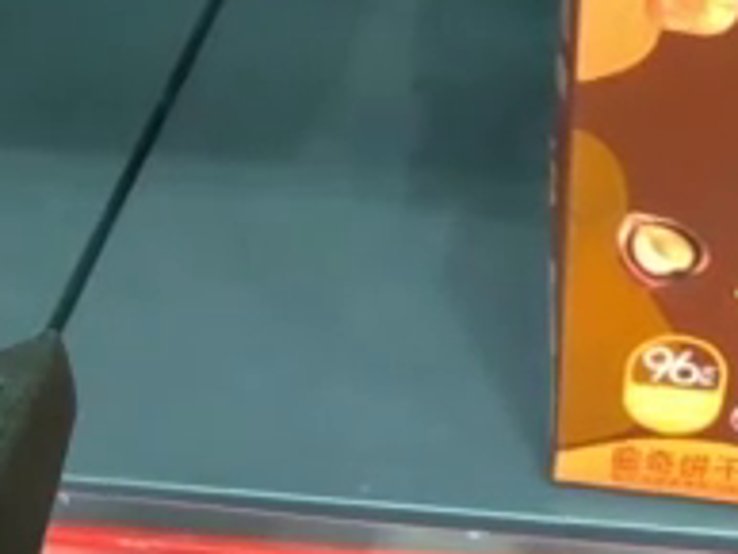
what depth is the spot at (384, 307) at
It's 305 millimeters away.
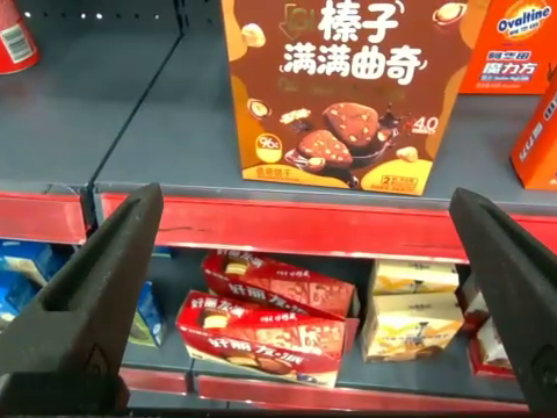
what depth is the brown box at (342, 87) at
It's 225 millimeters away.
